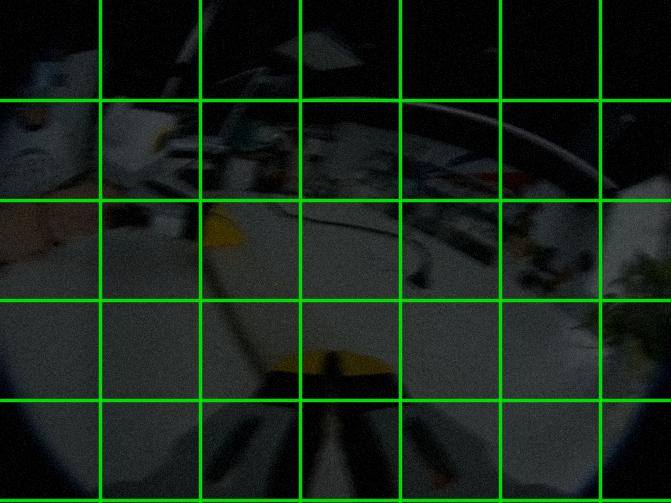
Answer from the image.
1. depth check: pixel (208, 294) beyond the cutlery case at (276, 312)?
Yes.
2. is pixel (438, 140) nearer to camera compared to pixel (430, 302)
No.
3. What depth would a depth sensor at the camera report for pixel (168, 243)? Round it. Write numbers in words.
Twenty-two centimetres.
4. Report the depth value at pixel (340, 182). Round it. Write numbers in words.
Three hundred thirty-two centimetres.
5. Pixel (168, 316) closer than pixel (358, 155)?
Yes.
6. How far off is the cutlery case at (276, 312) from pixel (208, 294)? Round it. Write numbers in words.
Eight centimetres.
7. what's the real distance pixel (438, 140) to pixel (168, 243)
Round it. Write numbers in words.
Five hundred forty-eight centimetres.
